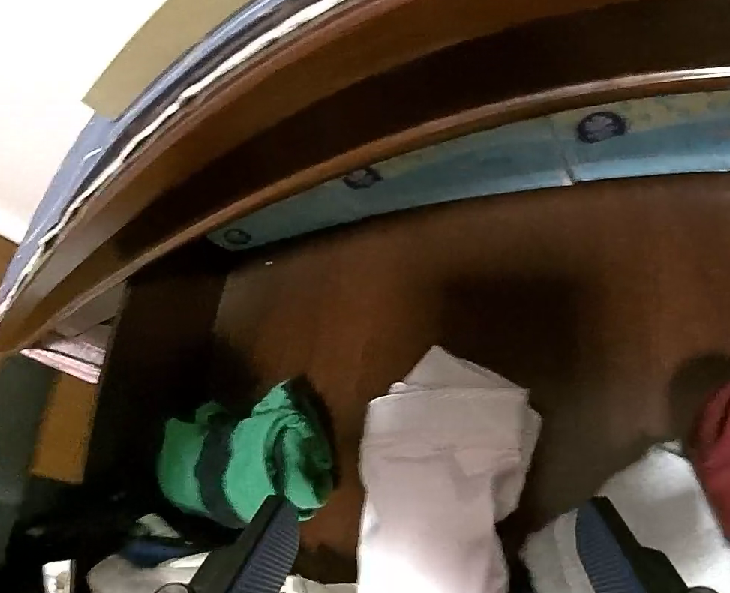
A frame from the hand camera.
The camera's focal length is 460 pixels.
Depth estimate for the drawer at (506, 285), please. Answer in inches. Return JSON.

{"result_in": 8.5}

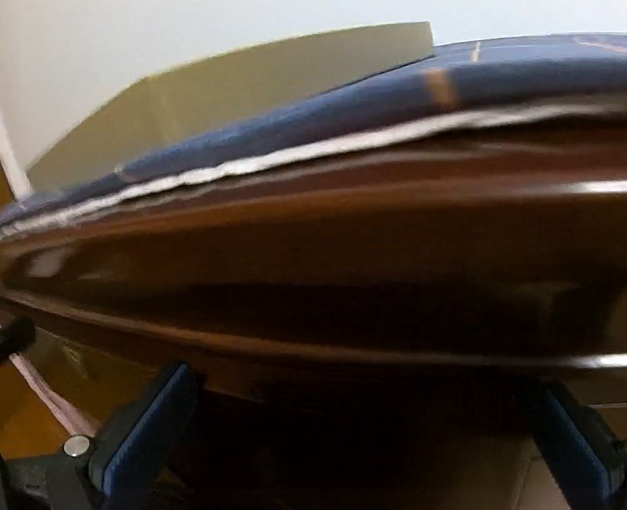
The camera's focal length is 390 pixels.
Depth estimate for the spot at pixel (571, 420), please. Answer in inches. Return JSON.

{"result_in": 2.6}

